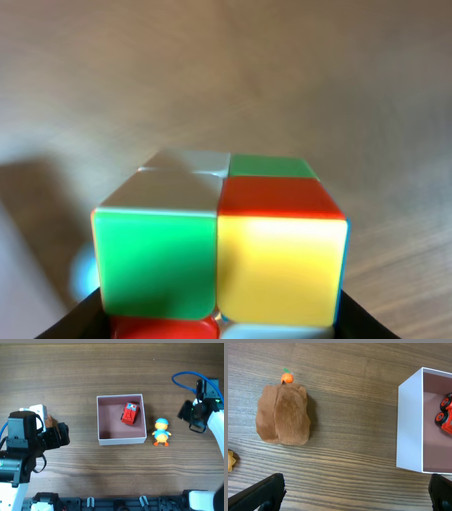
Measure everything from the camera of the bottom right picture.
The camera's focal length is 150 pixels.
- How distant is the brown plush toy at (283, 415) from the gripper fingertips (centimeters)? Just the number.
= 17.1
